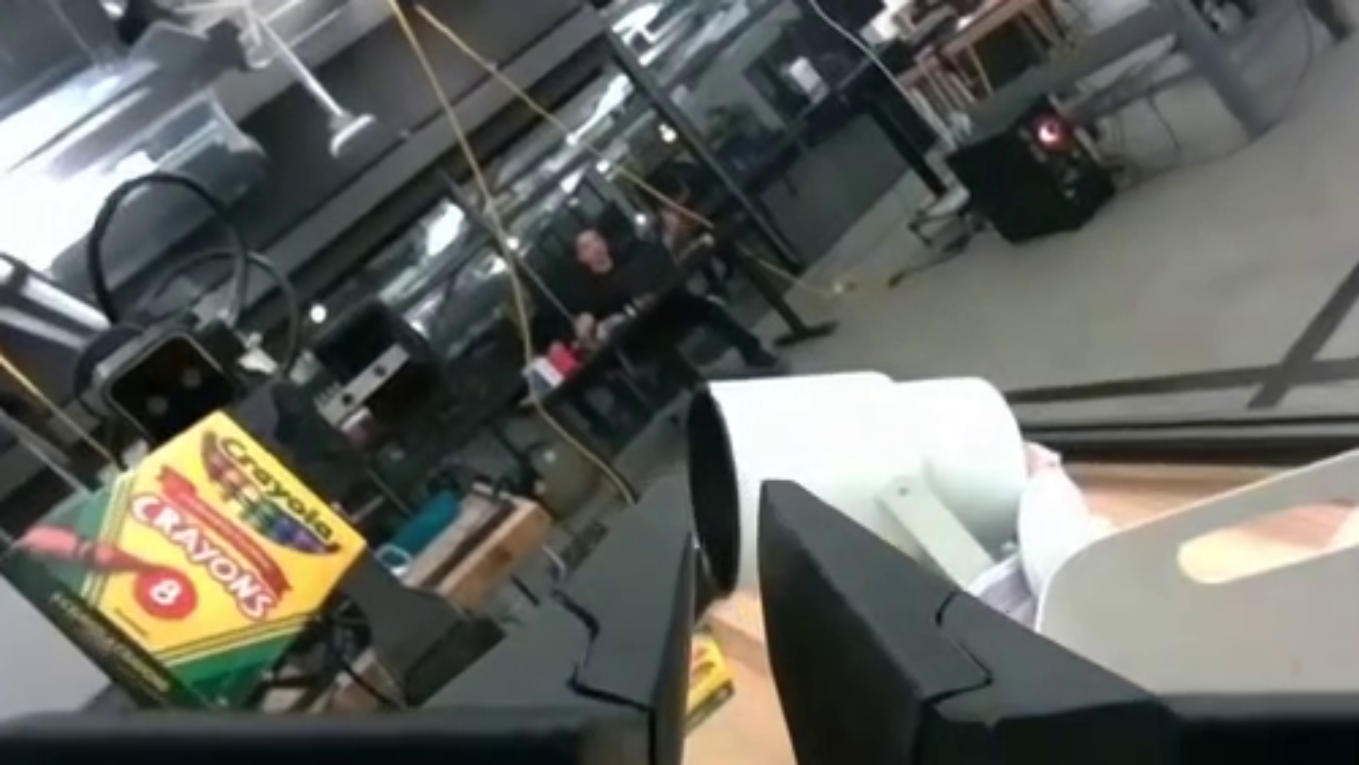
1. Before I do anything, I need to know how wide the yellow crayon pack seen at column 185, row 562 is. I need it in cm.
Around 7.2 cm
